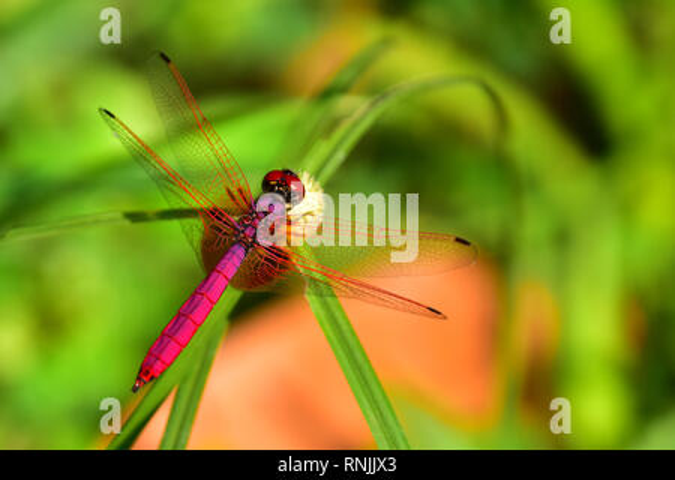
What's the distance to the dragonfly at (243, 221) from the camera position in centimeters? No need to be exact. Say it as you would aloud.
Twelve centimetres
